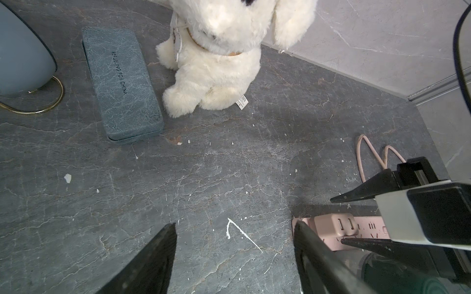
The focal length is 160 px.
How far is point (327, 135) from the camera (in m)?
0.38
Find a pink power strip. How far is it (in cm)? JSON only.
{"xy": [370, 225], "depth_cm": 29.2}
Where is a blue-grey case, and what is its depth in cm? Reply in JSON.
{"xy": [128, 103], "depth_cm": 21.2}
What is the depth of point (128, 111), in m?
0.21
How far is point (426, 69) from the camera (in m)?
0.54
